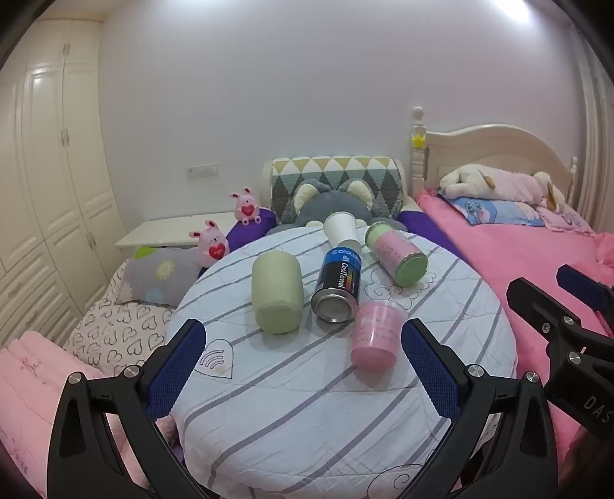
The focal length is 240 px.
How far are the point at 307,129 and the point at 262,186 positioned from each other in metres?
0.40

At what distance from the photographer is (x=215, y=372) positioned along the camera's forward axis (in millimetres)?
247

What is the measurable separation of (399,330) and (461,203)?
1.03 meters

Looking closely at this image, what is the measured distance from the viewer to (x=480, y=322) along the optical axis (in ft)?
0.87

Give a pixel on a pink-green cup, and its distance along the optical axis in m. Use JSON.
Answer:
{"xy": [397, 253], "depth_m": 0.355}

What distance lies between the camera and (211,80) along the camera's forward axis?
1.03 meters

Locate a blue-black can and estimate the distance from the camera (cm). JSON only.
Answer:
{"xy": [338, 288], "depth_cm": 29.1}

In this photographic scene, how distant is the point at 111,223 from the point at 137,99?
1.01m

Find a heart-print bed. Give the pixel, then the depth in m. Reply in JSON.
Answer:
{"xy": [115, 330], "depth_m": 0.811}

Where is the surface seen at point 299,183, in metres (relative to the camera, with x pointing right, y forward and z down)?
(-0.013, 1.115, -0.337)

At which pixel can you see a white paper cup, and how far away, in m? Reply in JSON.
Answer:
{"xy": [340, 230], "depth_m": 0.444}

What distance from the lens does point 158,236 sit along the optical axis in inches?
49.90

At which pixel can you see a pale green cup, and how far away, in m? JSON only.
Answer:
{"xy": [275, 292], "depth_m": 0.293}

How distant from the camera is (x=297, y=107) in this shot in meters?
1.09

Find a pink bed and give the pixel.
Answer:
(518, 261)

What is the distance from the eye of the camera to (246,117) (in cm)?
114.6

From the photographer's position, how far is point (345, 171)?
110.3 cm

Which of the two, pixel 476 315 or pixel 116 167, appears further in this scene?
pixel 116 167

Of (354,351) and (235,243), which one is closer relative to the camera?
(354,351)

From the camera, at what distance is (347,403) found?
0.684ft

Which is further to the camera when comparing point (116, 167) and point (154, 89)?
point (116, 167)

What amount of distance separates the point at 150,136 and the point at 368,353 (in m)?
1.74

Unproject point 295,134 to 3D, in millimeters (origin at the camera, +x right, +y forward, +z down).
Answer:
(-36, 1180, -647)
